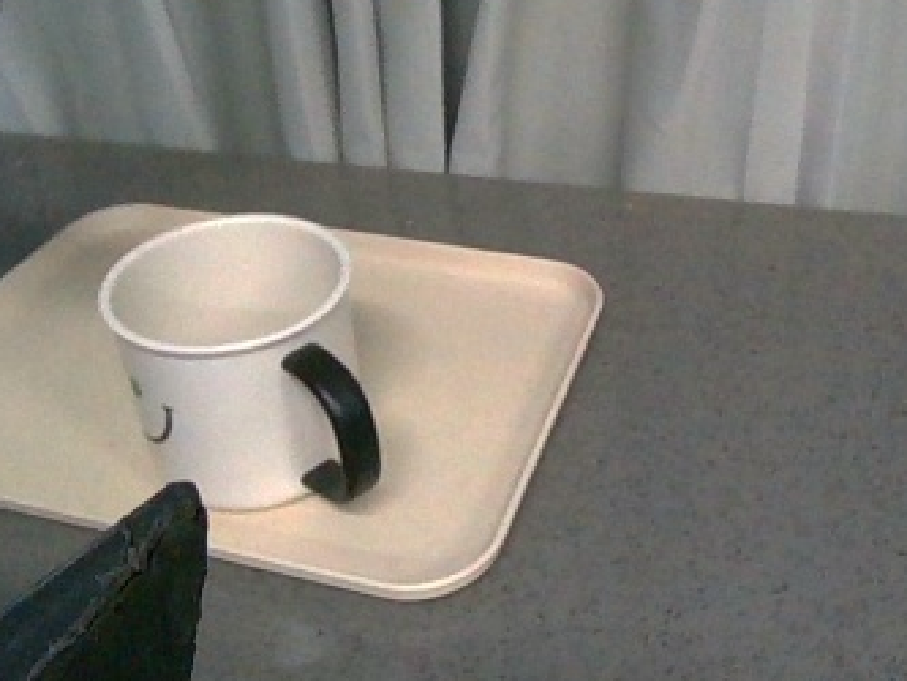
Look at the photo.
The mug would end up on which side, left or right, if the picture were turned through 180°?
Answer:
right
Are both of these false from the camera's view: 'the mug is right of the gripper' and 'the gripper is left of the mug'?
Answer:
yes
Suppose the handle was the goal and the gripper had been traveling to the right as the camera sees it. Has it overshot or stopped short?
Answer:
overshot
